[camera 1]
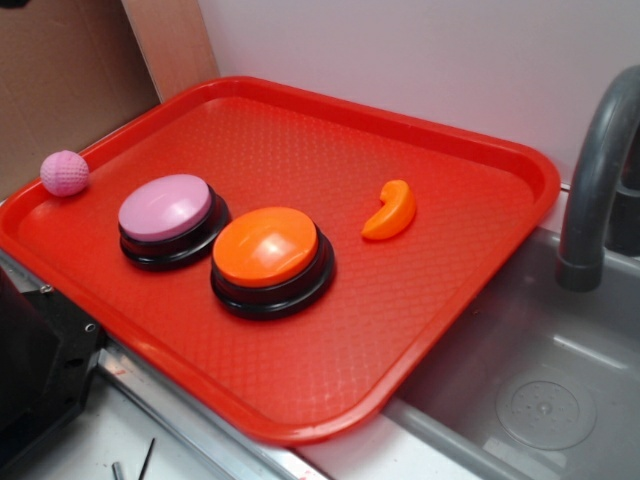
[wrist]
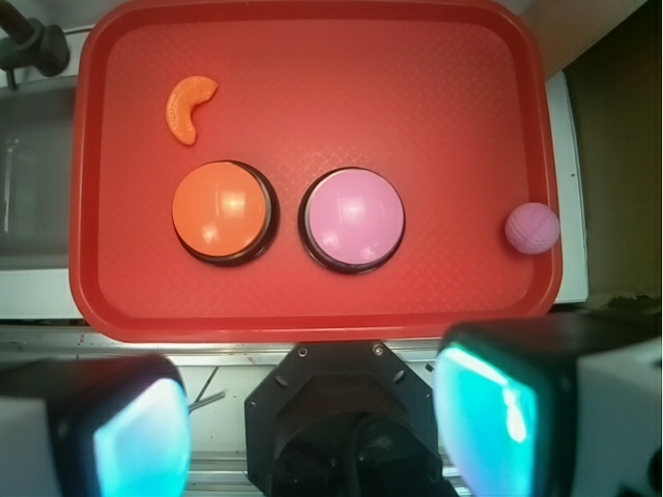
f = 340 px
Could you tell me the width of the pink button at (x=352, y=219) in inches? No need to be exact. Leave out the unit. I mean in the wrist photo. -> 3
